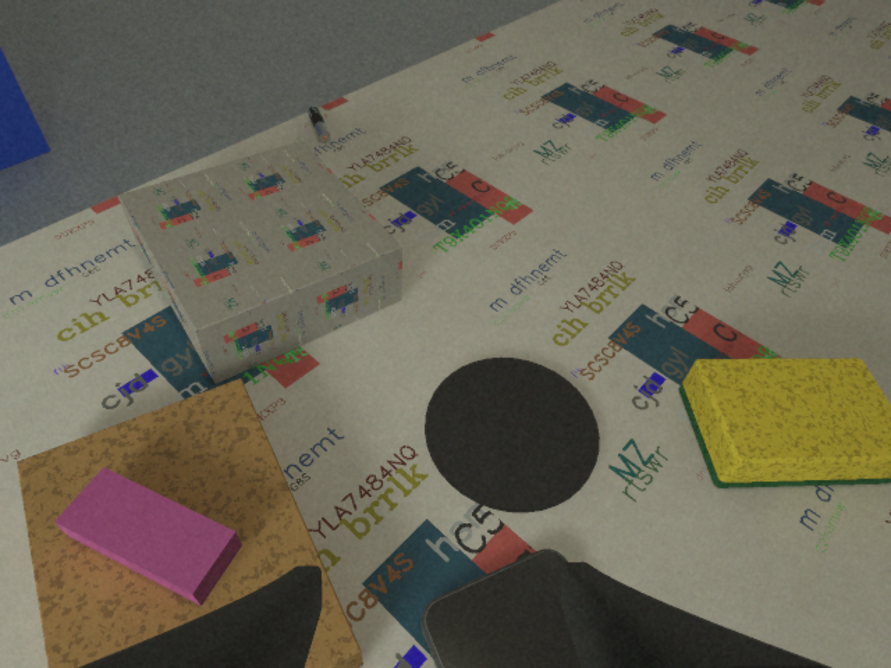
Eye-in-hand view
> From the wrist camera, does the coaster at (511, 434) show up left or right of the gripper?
Right
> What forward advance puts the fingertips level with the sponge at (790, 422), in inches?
7.4 inches
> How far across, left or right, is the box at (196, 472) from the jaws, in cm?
Left by 11.7 centimetres
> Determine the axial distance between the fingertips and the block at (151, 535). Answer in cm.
11.6 centimetres
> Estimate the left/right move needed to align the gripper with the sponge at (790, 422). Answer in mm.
Right by 191 millimetres
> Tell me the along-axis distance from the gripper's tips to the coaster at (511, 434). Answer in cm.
20.4 centimetres
